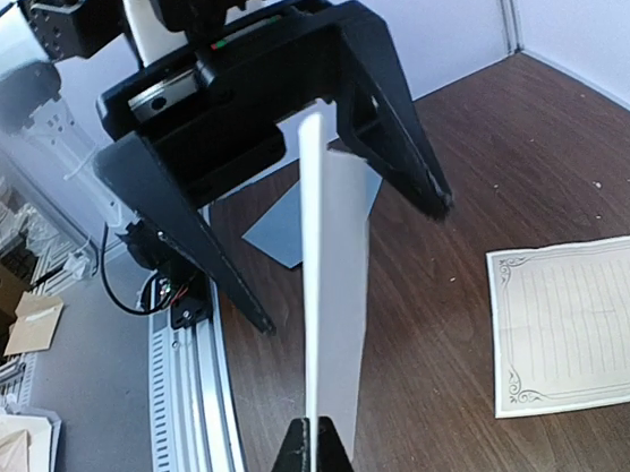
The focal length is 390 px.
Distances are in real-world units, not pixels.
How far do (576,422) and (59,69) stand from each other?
0.82 metres

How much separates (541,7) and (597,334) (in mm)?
598

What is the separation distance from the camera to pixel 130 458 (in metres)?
0.40

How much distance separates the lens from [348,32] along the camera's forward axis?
0.411 ft

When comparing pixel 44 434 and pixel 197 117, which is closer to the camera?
pixel 197 117

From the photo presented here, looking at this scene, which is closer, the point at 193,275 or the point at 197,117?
the point at 197,117

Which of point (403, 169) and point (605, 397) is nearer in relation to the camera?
point (403, 169)

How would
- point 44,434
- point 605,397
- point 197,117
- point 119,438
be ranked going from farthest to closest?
point 44,434 → point 119,438 → point 605,397 → point 197,117

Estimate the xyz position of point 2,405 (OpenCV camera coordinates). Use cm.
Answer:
(-64.4, 35.8, 55.8)

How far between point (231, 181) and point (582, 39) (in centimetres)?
67.6

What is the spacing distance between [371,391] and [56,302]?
70.1 centimetres

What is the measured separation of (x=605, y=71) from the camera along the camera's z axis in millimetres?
480

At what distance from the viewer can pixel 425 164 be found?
4.95 inches

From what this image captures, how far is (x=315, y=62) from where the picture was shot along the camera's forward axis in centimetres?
13.8

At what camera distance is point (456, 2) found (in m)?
0.61

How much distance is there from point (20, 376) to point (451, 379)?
797mm

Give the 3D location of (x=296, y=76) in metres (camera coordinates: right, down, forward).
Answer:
(-0.007, -0.061, 0.139)

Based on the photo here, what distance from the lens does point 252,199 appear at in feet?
2.16

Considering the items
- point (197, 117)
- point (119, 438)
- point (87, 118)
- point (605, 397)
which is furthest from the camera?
point (87, 118)

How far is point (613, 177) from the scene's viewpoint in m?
0.39

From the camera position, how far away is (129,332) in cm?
55.7

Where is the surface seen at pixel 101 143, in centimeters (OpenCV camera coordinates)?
(-38.3, -16.6, 60.3)

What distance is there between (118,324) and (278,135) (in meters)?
0.56
